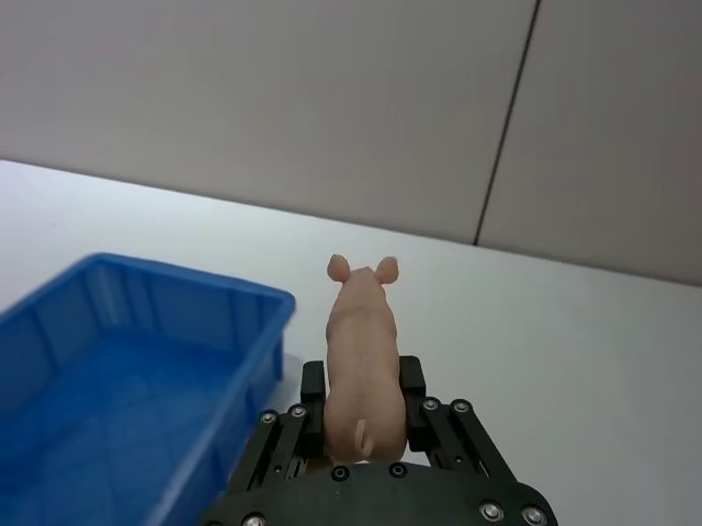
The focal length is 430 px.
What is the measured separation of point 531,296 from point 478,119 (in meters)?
0.203

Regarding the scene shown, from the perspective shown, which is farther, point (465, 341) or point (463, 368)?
point (465, 341)

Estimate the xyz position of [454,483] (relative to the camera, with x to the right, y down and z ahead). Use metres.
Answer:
(0.026, 0.055, 0.106)

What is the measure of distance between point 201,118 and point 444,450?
537 millimetres

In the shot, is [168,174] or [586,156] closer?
[586,156]

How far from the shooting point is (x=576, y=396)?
36.0 centimetres

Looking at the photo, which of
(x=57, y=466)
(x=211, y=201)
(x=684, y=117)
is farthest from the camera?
(x=211, y=201)

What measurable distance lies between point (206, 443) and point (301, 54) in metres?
0.423

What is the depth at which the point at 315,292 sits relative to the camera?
0.451m

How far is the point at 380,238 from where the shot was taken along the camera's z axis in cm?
54.6

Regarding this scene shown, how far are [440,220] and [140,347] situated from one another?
0.369m

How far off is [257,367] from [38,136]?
58.9 cm

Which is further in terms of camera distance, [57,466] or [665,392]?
[665,392]

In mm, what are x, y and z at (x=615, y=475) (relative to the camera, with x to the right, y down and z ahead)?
(188, 150, 302)

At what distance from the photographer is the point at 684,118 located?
0.422 metres

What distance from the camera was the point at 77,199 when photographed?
569 millimetres

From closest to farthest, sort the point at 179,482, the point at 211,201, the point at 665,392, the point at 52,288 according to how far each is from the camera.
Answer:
the point at 179,482, the point at 52,288, the point at 665,392, the point at 211,201

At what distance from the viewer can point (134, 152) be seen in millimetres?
606

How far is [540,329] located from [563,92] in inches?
9.62

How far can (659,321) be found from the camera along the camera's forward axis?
44.8 cm

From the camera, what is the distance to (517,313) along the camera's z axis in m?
0.445

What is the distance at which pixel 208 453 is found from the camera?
224mm

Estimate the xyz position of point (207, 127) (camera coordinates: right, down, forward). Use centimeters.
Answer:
(-18.4, -17.7, 55.9)
